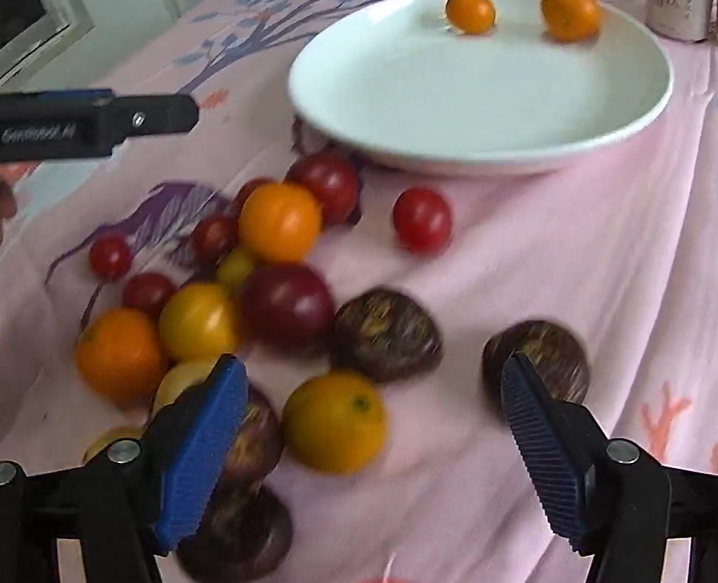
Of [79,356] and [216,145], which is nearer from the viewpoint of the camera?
[79,356]

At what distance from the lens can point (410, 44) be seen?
326 mm

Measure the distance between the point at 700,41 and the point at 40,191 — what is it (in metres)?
0.618

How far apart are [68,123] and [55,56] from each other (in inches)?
52.13

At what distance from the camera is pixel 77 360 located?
0.181m

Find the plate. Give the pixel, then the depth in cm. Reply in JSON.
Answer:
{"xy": [476, 95], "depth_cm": 27.4}

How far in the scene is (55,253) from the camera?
287 mm

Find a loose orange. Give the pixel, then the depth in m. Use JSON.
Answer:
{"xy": [335, 420], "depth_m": 0.142}

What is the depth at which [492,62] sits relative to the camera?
0.294 m

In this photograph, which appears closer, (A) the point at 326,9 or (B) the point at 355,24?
(B) the point at 355,24

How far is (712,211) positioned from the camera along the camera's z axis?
0.180 metres

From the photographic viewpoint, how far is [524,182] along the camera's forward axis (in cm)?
22.3

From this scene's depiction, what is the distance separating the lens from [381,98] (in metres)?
0.290

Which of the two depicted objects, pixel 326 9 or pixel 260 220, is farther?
pixel 326 9

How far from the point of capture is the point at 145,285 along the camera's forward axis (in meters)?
0.210

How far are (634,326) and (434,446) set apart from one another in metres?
0.095

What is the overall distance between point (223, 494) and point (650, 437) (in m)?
0.153

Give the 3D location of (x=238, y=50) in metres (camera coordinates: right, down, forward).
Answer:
(-0.128, -0.247, 0.415)

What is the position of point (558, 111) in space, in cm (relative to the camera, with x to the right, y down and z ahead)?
(12.4, -10.9, 24.7)
